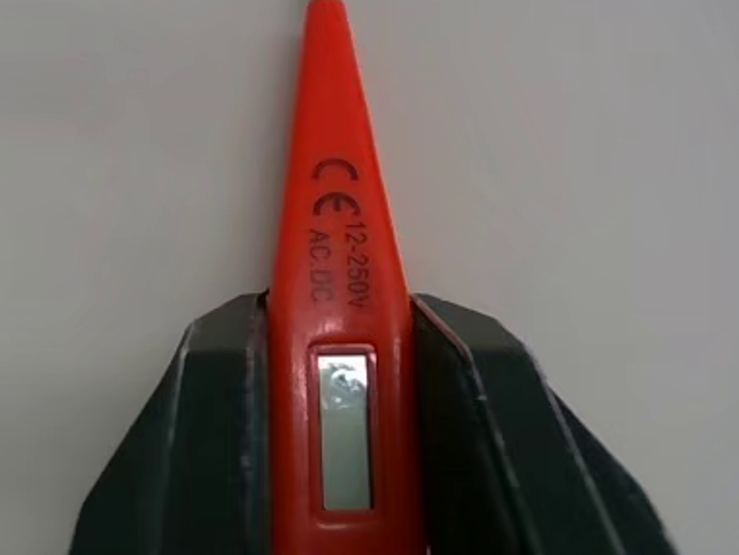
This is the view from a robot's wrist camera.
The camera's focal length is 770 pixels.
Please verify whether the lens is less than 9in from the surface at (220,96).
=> Yes
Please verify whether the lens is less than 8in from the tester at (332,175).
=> Yes
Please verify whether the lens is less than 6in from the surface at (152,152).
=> Yes
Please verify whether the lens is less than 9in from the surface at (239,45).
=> Yes
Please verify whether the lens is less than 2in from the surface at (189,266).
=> No
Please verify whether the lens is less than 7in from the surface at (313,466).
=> Yes
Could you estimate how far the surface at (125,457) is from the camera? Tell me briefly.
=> 2.5in, roughly.
